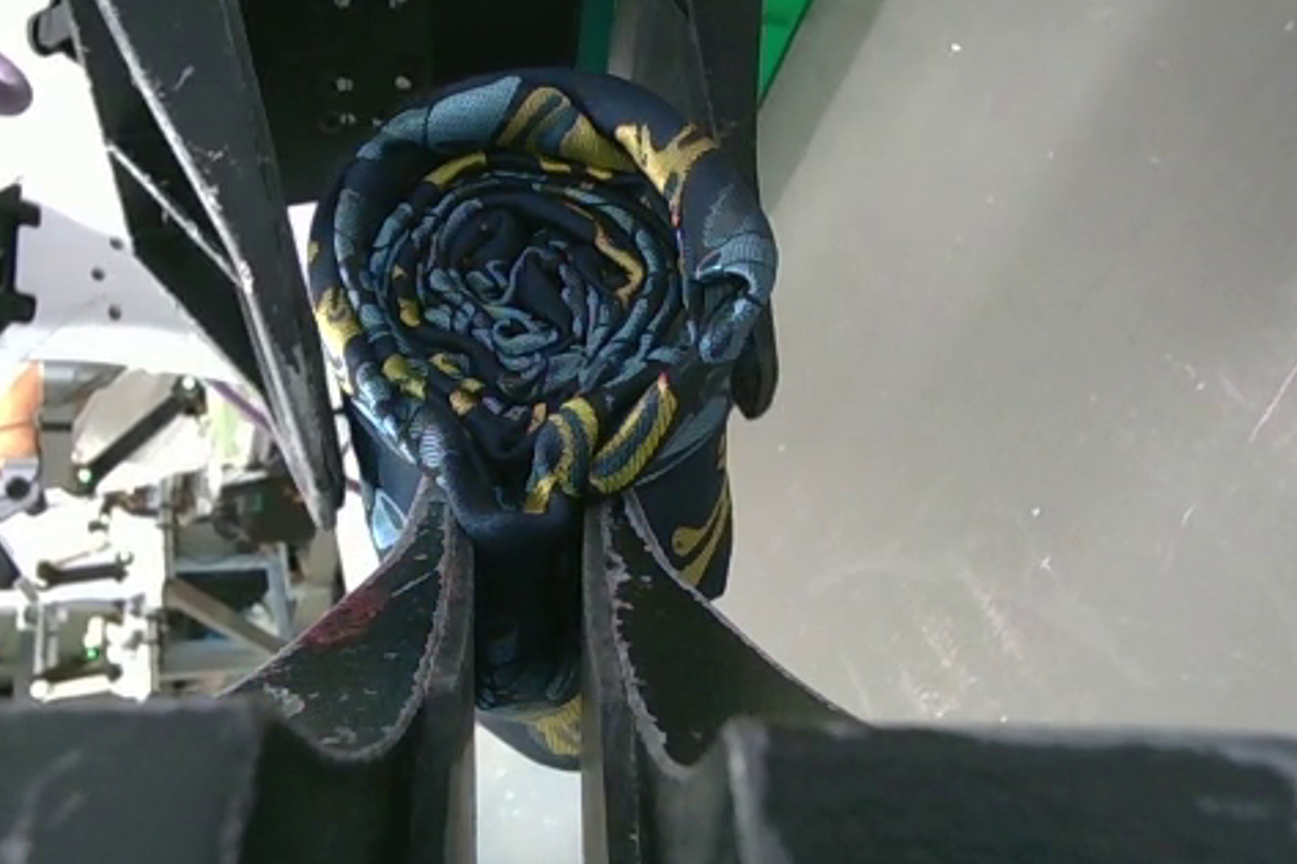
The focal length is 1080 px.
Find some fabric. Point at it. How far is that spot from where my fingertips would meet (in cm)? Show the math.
Where the fingertips would meet: at (543, 493), depth: about 14.9 cm
Fabric: at (544, 261), depth: about 14.9 cm
Ahead = object depth - fingertip depth = 14.9 - 14.9 = 0.0 cm
Right of the fingertips: about 0.0 cm
Down from the fingertips: about -3.2 cm
Distance = sqrt(ahead^2 + right^2 + down^2) = sqrt(0.0^2 + 0.0^2 + (-3.2)^2) = 3.2 cm
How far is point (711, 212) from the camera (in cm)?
14.3
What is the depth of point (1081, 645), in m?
0.335
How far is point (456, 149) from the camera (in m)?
0.157
